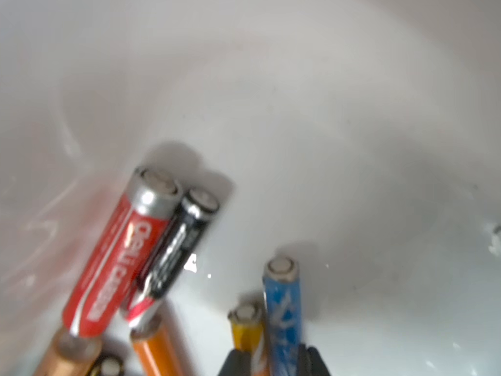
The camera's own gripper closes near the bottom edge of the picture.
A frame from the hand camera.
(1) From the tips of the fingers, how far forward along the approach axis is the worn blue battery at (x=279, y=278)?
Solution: ~1.0 centimeters
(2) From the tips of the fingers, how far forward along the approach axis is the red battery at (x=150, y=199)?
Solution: ~1.1 centimeters
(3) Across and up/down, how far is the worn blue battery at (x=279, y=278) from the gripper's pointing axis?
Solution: 0.1 centimeters right; 2.1 centimeters up
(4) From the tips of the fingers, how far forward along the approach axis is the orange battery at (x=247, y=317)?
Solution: ~1.0 centimeters
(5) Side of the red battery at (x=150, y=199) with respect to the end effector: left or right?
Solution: left
